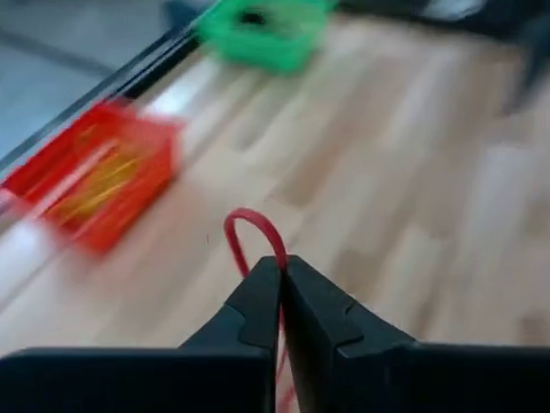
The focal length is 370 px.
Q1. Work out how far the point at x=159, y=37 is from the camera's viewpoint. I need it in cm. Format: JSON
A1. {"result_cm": 234.0}

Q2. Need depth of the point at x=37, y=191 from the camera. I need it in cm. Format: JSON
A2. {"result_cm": 34.5}

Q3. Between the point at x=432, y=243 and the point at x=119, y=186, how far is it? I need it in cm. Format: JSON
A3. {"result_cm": 29.8}

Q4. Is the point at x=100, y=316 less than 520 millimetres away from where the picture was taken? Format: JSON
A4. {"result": true}

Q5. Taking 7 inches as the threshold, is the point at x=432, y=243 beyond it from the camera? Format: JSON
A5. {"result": true}

